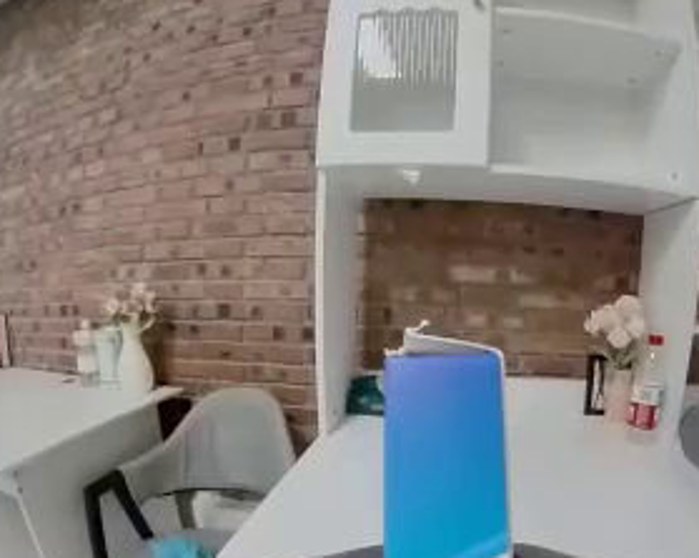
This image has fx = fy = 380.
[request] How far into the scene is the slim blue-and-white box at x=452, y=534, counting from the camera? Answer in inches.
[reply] 2.1 in.
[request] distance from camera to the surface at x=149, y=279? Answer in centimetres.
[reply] 120.5 cm.
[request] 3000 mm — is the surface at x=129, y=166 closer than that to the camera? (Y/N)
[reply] Y.
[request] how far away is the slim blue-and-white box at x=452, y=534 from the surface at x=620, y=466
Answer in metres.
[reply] 0.682 m.
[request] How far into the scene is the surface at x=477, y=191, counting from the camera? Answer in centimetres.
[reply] 79.3 cm.
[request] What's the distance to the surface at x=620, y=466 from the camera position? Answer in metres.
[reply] 0.488 m.
